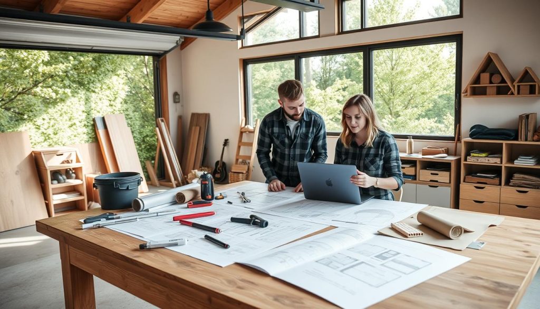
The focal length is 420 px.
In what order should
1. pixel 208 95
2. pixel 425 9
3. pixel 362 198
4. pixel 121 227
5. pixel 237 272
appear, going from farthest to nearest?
pixel 208 95
pixel 425 9
pixel 362 198
pixel 121 227
pixel 237 272

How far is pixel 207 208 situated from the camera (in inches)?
96.3

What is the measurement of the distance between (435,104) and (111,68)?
5043 millimetres

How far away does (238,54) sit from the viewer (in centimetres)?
718

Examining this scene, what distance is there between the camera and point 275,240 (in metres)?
1.80

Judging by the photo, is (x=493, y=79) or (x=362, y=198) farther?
(x=493, y=79)

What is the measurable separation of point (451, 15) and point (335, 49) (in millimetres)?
1606

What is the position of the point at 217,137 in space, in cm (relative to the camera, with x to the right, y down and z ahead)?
(-97, -32, 775)

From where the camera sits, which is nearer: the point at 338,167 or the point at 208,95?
the point at 338,167

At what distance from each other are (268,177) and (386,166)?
0.89 metres

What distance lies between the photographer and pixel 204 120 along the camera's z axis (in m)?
7.80

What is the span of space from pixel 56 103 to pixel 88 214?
4.58 metres

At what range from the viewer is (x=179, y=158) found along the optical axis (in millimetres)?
8188

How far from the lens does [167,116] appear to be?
7.88m

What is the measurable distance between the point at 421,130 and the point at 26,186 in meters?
5.12

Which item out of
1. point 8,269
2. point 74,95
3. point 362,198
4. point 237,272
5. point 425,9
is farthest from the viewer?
point 74,95

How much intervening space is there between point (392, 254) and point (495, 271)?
34 centimetres

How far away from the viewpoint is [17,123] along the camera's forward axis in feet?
19.3

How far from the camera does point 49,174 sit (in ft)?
18.0

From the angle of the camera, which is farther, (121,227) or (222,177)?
(222,177)

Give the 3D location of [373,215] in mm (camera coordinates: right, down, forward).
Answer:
(519, 308, 2137)

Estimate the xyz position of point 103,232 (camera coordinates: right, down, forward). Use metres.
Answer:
(-0.81, 0.38, 2.06)

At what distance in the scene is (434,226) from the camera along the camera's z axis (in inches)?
71.2
